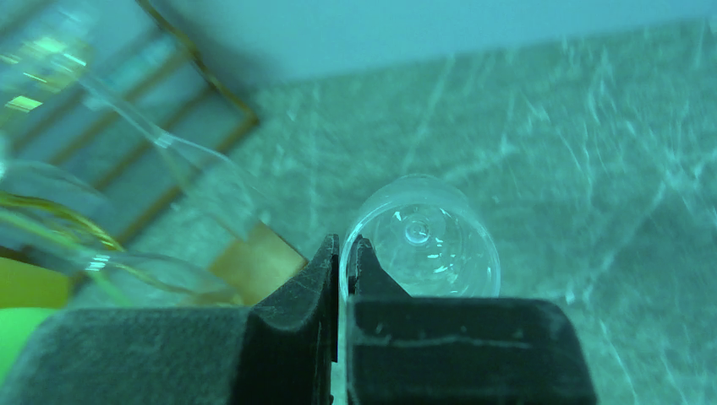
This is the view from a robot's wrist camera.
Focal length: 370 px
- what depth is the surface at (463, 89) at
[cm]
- approximately 55 centimetres
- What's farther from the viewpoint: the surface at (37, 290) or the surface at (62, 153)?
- the surface at (62, 153)
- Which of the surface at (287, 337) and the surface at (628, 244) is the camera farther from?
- the surface at (628, 244)
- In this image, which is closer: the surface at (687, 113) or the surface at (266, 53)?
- the surface at (687, 113)
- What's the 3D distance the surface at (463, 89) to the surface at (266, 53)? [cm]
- approximately 36 centimetres
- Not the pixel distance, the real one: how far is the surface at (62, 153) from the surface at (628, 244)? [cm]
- approximately 72 centimetres
